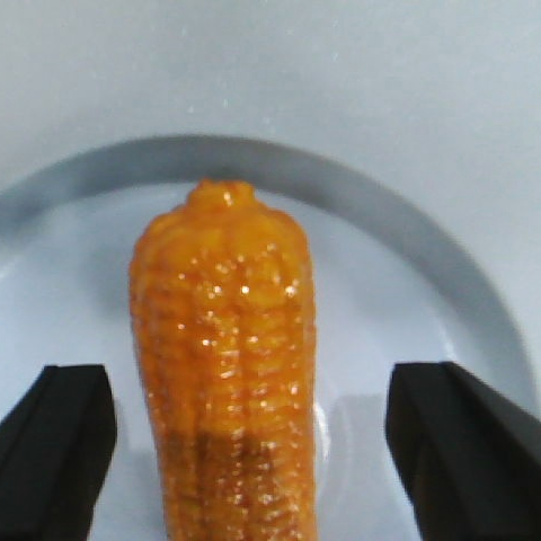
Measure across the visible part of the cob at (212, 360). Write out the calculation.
Physical size ≈ 3.9 cm
Endpoints: (139, 360), (315, 360)
Apparent size = 315 − 139 = 176 px
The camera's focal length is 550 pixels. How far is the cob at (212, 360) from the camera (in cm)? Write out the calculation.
Depth = focal length × physical size / apparent size = 550 × 3.9 / 176 = 12.2 cm
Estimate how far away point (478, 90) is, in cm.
14.4
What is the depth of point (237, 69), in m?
0.144
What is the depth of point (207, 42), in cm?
14.3
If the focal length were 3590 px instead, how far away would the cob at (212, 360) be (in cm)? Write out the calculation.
Depth = focal length × physical size / apparent size = 3590 × 3.9 / 176 = 79.6 cm
